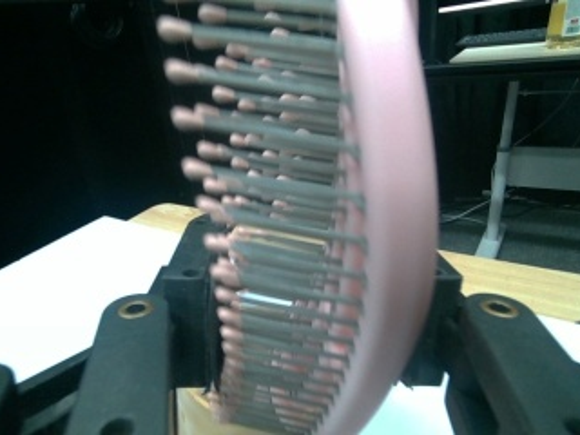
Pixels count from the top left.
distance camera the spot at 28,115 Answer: ~1019 millimetres
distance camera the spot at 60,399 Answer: ~62 millimetres
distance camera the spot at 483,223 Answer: ~1724 millimetres
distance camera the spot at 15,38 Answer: ~964 millimetres
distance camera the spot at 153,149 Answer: ~1362 millimetres
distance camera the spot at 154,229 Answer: ~484 millimetres
